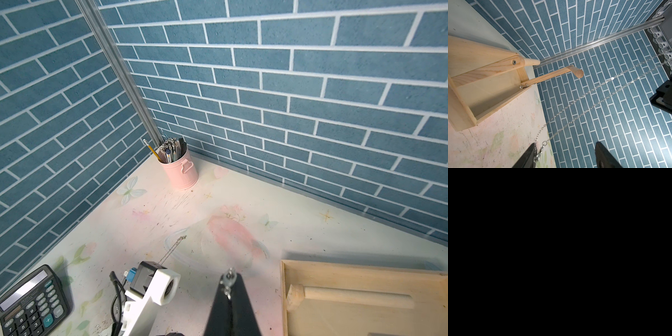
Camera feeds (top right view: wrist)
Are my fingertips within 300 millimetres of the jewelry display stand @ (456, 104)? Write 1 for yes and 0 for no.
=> 1
